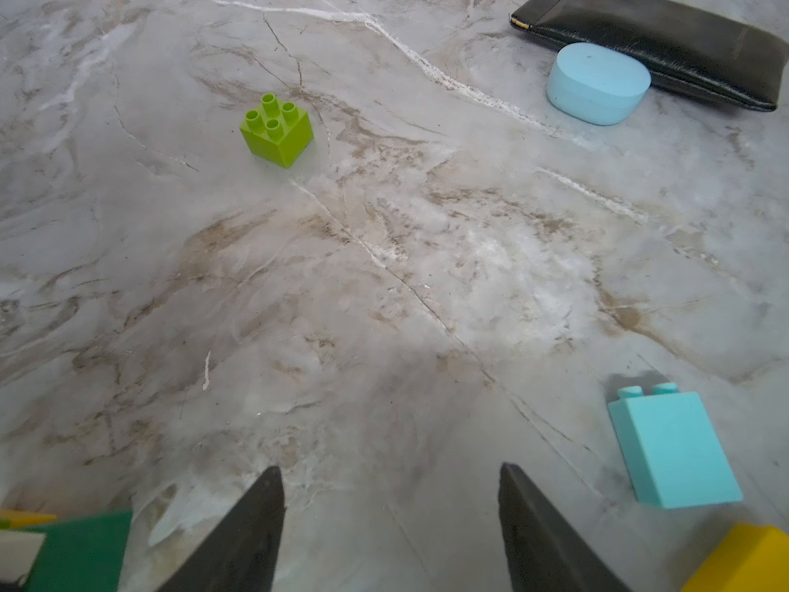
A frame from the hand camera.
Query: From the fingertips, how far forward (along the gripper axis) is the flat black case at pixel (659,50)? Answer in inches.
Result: 7.9 in forward.
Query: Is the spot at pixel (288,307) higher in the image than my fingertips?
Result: Yep.
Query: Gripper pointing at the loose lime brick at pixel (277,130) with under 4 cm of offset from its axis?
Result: nope
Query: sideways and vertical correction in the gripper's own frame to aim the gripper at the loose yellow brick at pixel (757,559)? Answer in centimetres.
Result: You'd move 13.1 cm right and 4.5 cm down.
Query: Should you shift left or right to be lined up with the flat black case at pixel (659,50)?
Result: The answer is right.
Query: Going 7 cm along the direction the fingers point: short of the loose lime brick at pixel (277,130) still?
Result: yep
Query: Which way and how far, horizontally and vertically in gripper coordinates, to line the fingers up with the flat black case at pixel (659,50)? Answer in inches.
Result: It's 6.8 in right and 4.9 in up.
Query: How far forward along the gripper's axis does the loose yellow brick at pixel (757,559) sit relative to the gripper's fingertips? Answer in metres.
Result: Around 0.006 m forward.
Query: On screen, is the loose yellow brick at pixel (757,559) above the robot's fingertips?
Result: Nope.
